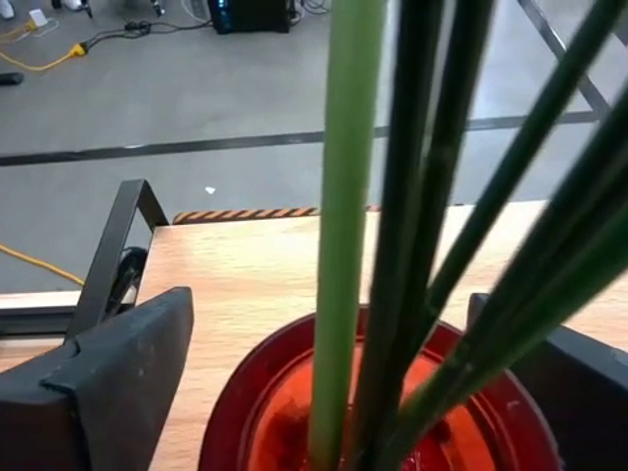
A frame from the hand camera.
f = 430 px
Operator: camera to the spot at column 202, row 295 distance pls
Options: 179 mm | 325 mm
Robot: 179 mm
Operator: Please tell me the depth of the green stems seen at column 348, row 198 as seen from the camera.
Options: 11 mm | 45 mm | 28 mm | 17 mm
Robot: 45 mm
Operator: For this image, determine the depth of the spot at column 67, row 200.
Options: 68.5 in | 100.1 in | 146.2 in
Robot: 68.5 in
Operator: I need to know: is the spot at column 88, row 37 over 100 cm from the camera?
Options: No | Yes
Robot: Yes
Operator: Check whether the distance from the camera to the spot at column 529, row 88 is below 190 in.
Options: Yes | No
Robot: Yes
